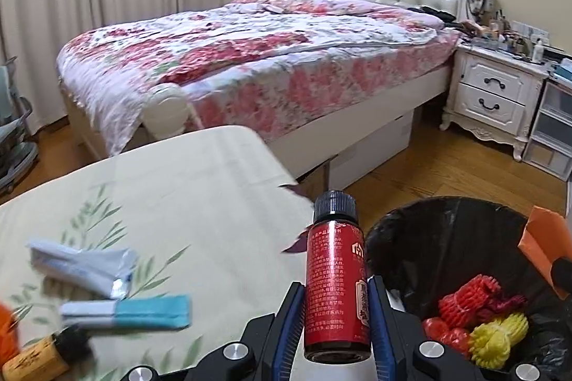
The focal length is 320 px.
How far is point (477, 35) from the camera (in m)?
1.57
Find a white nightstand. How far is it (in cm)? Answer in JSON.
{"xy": [494, 90], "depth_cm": 151.2}
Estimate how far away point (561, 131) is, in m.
1.42
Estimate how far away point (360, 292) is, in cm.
10.9
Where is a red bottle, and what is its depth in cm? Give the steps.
Pixel: (338, 302)
Endpoints: (306, 277), (365, 277)
Apparent span = 365 - 306 = 59 px
Real span: about 2.1 cm
Distance from the camera = focal length * real span / apparent span = 320 * 2.1 / 59 = 11.4 cm
